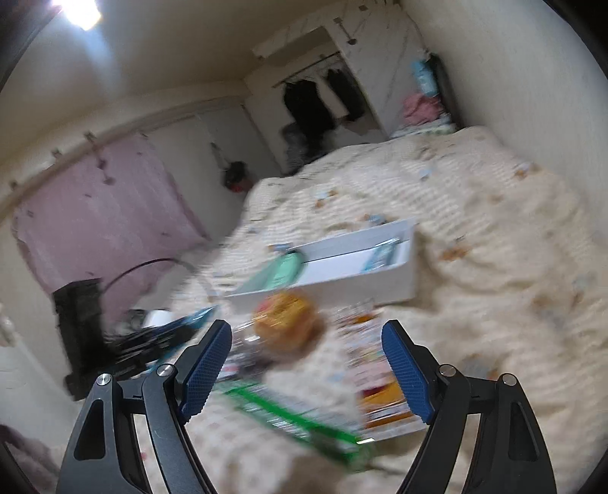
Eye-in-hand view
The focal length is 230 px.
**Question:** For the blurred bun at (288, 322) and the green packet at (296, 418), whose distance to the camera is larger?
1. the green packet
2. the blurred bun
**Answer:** 2

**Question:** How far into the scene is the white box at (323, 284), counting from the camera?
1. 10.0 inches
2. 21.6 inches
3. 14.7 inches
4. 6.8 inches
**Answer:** 1

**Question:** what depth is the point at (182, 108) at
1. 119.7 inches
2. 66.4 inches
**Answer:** 2

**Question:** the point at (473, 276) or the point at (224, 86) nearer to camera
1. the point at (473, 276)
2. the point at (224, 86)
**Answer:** 1

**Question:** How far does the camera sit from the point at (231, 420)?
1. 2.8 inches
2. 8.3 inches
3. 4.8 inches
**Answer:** 3

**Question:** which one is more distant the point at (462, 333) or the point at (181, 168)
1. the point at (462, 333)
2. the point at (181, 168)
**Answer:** 2

